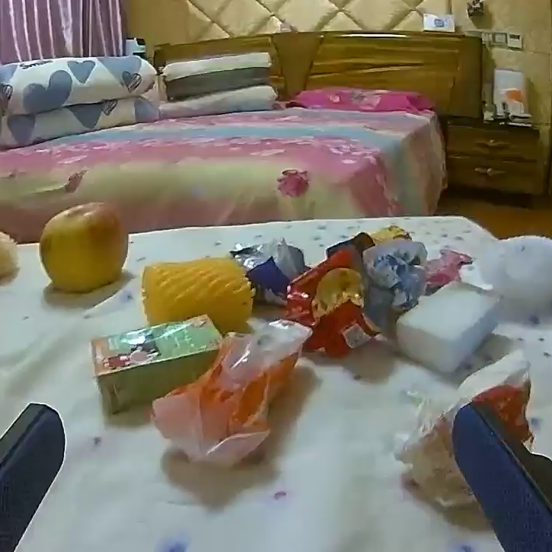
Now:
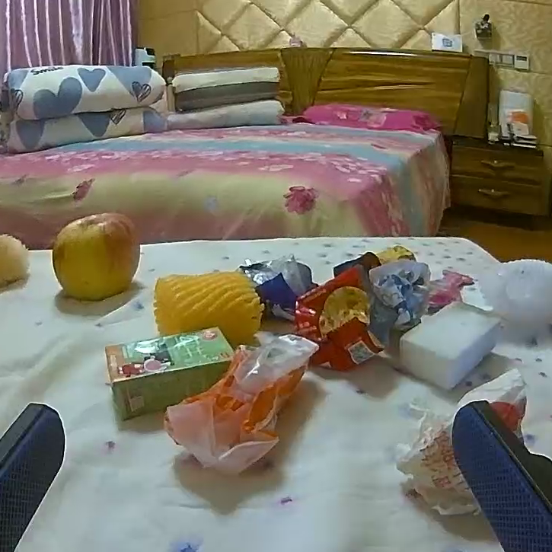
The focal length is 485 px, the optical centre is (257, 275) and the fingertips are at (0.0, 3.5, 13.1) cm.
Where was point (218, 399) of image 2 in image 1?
[205, 390]
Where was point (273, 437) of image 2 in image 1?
[265, 428]
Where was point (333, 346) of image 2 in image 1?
[327, 330]
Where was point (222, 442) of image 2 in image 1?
[211, 435]
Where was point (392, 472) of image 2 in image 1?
[390, 462]
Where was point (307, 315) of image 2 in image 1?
[299, 299]
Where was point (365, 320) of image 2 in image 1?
[359, 303]
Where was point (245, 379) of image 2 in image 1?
[234, 368]
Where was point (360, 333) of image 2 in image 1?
[354, 316]
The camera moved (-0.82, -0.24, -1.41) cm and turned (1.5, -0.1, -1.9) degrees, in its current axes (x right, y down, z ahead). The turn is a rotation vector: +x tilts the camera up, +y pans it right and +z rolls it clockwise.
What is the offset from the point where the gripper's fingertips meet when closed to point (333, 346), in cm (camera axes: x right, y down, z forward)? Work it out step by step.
In image 1: (327, 330)
Lens distortion: small
With the camera's turn undone = (327, 330) rotated by (-1.5, 0.1, 1.9) degrees = (326, 345)
Parallax in x = 326 - 333 = -7 px, too small to triangulate
Estimated depth ≈ 36.9 cm
Right of the camera = (x - centre x) × depth / focal length = (333 - 257) × 36.9 / 485 = 5.8 cm
Down from the camera = (y - centre y) × depth / focal length = (346 - 275) × 36.9 / 485 = 5.4 cm
Offset = (right, down, depth) - fingertips = (5.8, 5.4, 36.9) - (0.0, 3.5, 13.1) = (5.8, 1.9, 23.8) cm
Between the fingers? no
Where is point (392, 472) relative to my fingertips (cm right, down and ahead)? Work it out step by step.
In image 1: (390, 462)
Lens distortion: too large to triangulate
Estimated depth ≈ 27.5 cm
Right of the camera ≈ 8.3 cm
Down from the camera ≈ 12.2 cm
Offset = (right, down, depth) - fingertips = (8.3, 12.2, 27.5) - (0.0, 3.5, 13.1) = (8.3, 8.7, 14.4) cm
Between the fingers? no
